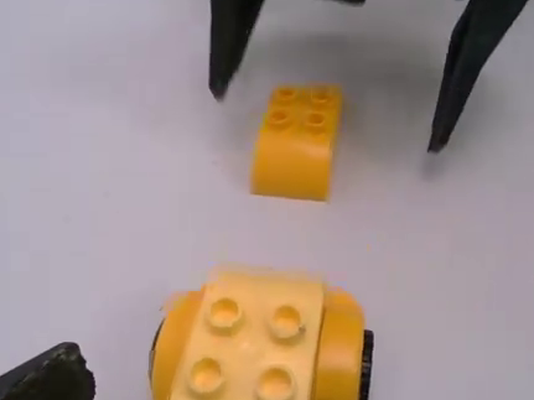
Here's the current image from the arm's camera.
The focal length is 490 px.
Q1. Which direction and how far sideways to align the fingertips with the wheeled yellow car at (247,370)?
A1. Left by 1.7 cm

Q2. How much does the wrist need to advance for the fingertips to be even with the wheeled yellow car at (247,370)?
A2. 1.6 cm

